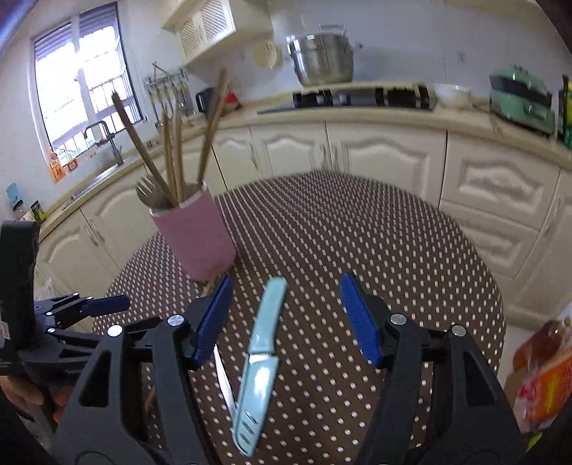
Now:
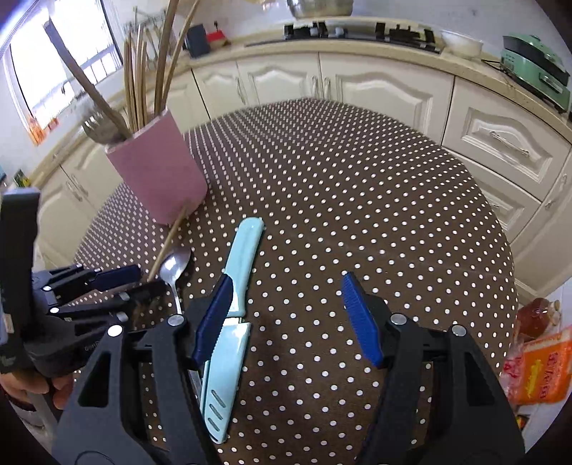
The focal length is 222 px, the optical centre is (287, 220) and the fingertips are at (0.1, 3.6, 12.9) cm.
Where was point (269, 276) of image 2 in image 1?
[293, 322]
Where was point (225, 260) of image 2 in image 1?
[256, 311]
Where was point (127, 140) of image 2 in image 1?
[174, 208]
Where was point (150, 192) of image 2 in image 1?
[190, 253]
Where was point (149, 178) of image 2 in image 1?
[191, 242]
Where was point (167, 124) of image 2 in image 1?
[207, 200]
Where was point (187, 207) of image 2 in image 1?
[220, 268]
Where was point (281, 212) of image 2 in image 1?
[301, 274]
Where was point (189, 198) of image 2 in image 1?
[221, 260]
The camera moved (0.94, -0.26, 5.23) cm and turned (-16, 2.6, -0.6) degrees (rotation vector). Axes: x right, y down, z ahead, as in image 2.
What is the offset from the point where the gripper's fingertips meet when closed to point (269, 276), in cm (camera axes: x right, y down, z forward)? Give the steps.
In image 1: (293, 322)
Lens distortion: too large to triangulate
Depth ≈ 16.9 cm
Right of the camera = (x − centre x) × depth ÷ focal length = (269 − 287) × 16.9 ÷ 222 = -1.4 cm
Down from the camera = (y − centre y) × depth ÷ focal length = (276 − 220) × 16.9 ÷ 222 = 4.3 cm
Offset = (right, down, depth) − fingertips = (-1.4, 4.3, 16.9) − (0.1, 3.6, 12.9) = (-1.5, 0.7, 4.0) cm
Is that point where the fingertips would close? no
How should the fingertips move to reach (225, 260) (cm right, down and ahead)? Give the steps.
In image 1: (256, 311)
Lens distortion: small
Corrected for the turn = (256, 311) rotated by (16, -2.6, 0.6) degrees = (248, 244)
Shift in x = 248 − 225 = 23 px
Pixels from centre = 248 − 287 = -39 px
Depth = (focal length × move right − pixels from centre × move ahead) ÷ shift = (222 × 0.94 − (-39) × 5.23) ÷ 23 = (208.68 − (-203.97)) ÷ 23 = 412.65 ÷ 23 = 17.9 cm
Right of the camera ≈ -5.2 cm
Down from the camera ≈ 3.3 cm
Offset = (right, down, depth) − fingertips = (-5.2, 3.3, 17.9) − (0.1, 3.6, 12.9) = (-5.3, -0.3, 5.0) cm
Is that point where the fingertips would close? no
